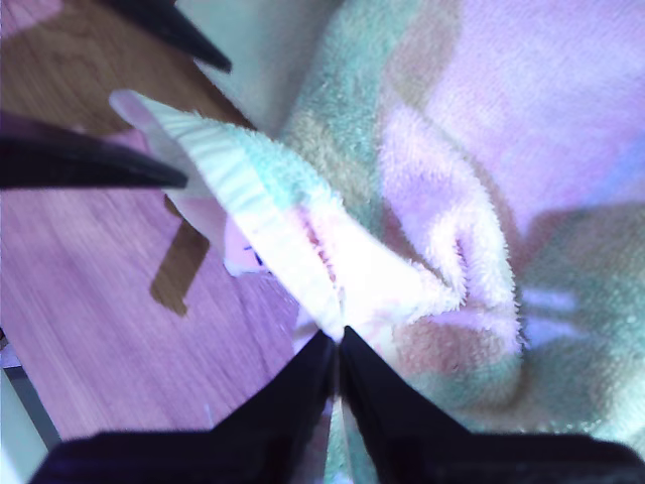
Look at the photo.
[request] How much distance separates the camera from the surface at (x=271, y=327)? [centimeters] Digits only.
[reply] 18.3
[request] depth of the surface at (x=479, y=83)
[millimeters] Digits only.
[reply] 148
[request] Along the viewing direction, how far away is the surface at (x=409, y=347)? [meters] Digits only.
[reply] 0.148
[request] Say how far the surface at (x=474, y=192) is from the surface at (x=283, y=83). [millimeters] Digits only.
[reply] 84
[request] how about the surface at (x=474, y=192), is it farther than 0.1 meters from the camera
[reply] yes
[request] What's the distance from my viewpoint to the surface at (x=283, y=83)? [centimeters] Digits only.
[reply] 17.3
